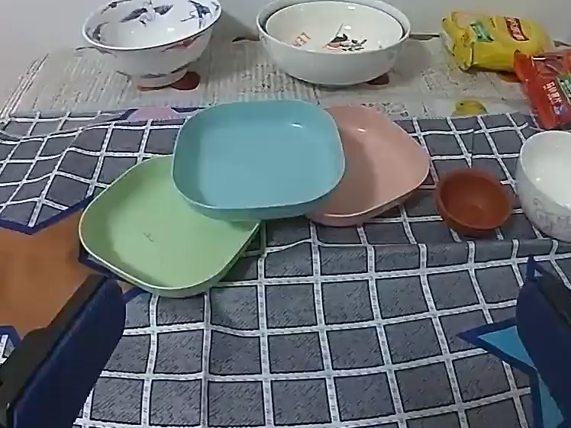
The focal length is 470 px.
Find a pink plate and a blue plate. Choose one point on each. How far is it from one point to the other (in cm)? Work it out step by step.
Pink plate: pixel (387, 164), depth ~ 46.7 cm
Blue plate: pixel (246, 157), depth ~ 42.7 cm
Offset in the image plane ~ 13.4 cm
Depth offset = 46.7 - 42.7 = 4.0 cm
Total distance = sqrt(offset in the image plane**2 + depth offset**2) = sqrt(13.4**2 + 4.0**2) = 14.0 cm
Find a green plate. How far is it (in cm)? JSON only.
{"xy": [140, 230], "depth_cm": 38.7}
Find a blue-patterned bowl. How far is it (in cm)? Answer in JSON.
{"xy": [158, 30], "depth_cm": 62.7}
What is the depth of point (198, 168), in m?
0.41
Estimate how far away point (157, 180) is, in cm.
42.4
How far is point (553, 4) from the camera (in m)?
0.73
